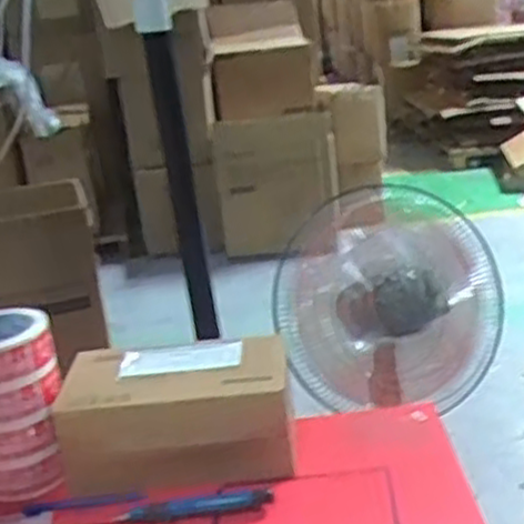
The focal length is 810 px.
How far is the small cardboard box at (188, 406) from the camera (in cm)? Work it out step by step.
Edge pixels: (54, 425), (291, 404)
Actual size ~ 28.0 cm
Size in pixels = sqrt((291 - 54)**2 + (425 - 404)**2) = 238 px
Depth = focal length * actual size / size in pixels = 810 * 28.0 / 238 = 95.3 cm
